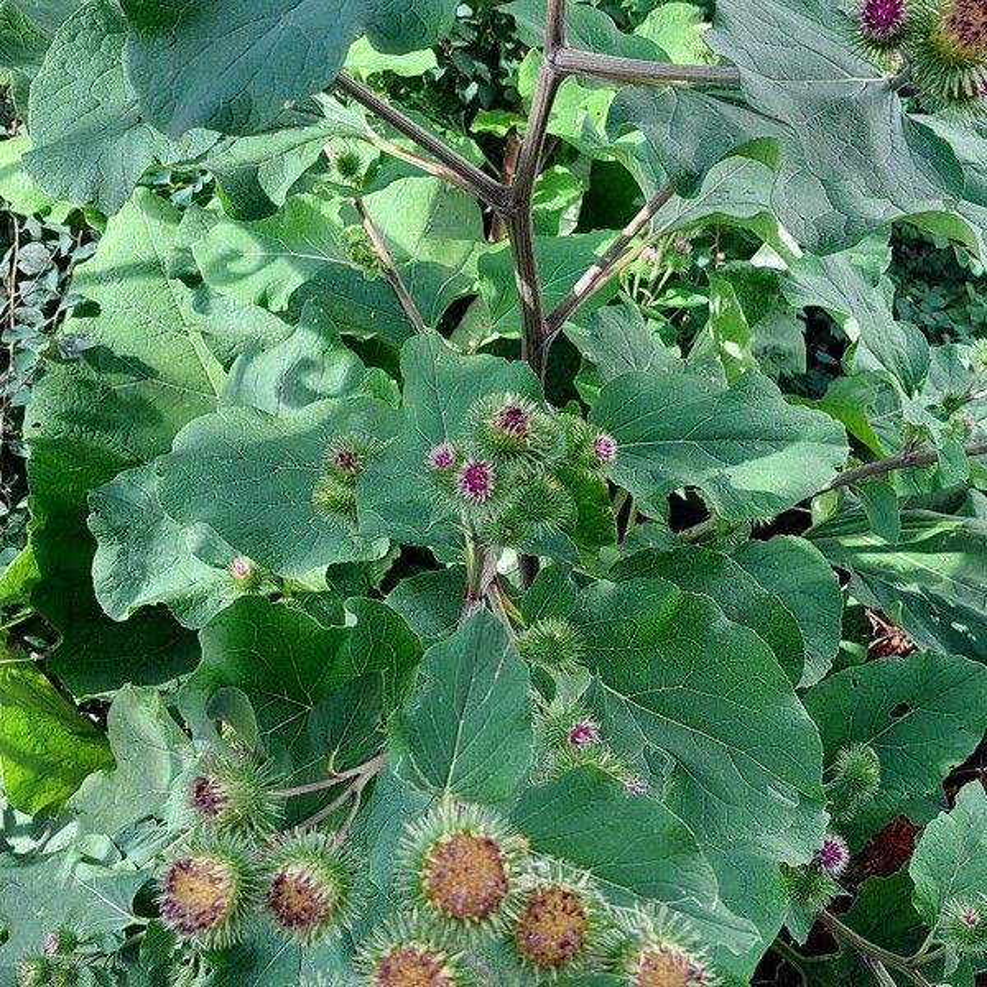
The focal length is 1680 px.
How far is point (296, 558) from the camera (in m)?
0.687
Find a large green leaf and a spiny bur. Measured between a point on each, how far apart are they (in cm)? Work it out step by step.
Large green leaf: pixel (114, 438), depth ≈ 92.9 cm
Spiny bur: pixel (461, 869), depth ≈ 49.6 cm
Difference in the image plane ≈ 24.5 cm
Depth difference = 92.9 − 49.6 = 43.3 cm
Total distance = √(difference in the image plane² + depth difference²) = √(24.5² + 43.3²) = 49.8 cm
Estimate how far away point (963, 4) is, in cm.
53.3
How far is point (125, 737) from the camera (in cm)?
75.7
